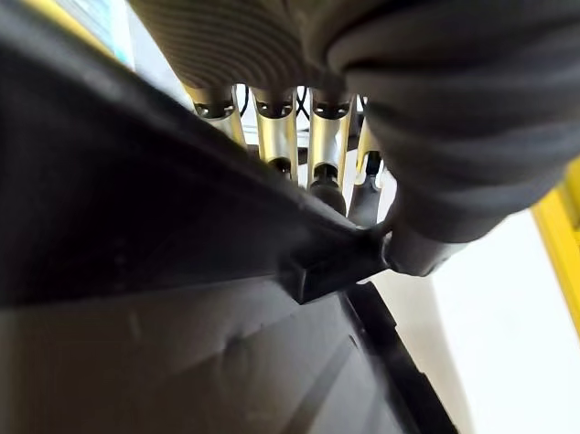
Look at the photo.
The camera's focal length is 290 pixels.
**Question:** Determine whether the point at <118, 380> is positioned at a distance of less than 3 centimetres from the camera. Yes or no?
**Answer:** No

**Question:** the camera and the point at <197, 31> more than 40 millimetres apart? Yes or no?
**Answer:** Yes

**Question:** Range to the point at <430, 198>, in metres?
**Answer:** 0.087 metres.

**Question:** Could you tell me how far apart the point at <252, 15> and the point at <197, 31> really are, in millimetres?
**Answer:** Roughly 18 millimetres in a straight line.

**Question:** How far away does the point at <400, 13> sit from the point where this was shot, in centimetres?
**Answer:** I'd estimate 5.7 centimetres.

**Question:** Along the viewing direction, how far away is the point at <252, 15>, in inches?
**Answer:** Roughly 3.0 inches from the viewpoint.

